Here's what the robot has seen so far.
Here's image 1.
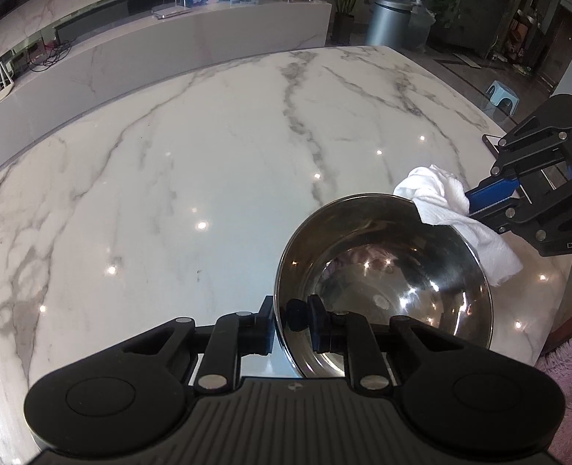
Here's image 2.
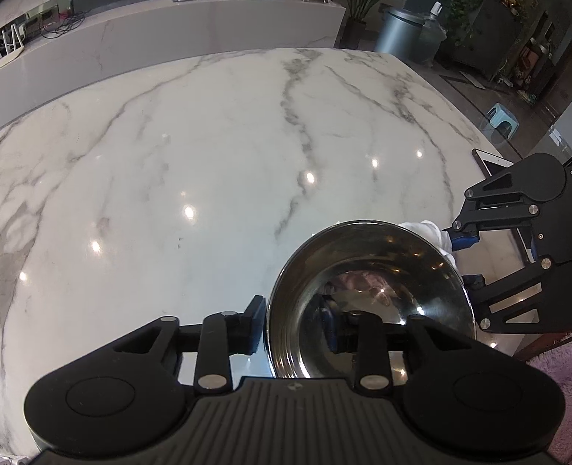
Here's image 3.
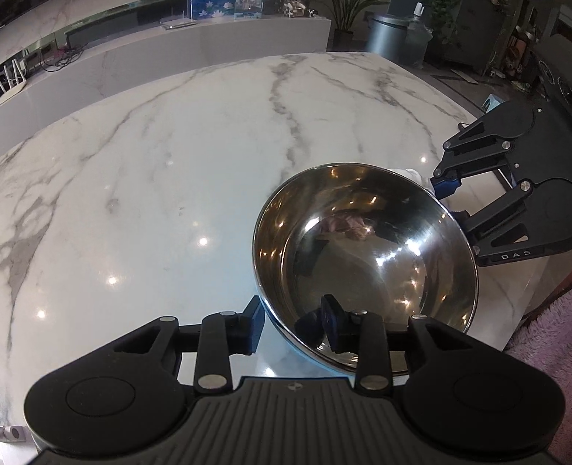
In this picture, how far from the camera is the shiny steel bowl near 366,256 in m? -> 0.184 m.
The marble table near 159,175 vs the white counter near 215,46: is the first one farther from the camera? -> Nope.
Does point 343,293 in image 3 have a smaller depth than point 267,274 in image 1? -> Yep.
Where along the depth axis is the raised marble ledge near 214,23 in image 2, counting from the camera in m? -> 0.999 m.
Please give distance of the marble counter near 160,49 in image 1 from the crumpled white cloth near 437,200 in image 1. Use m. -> 1.330 m.
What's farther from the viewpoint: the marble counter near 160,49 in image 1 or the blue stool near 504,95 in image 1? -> The blue stool.
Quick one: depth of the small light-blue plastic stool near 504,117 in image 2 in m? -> 1.422 m.
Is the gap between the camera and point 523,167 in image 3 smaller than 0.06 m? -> Nope.
